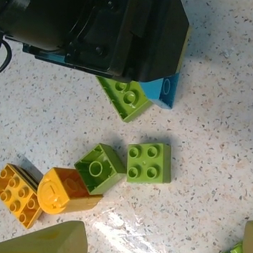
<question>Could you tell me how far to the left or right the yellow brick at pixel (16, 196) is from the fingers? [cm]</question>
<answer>Around 14.0 centimetres left.</answer>
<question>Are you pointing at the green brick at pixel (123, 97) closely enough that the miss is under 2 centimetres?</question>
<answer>no</answer>
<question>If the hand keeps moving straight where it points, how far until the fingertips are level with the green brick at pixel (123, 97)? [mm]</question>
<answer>Something like 172 millimetres.</answer>
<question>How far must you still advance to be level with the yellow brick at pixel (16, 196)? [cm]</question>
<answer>14.3 centimetres in the pointing direction.</answer>
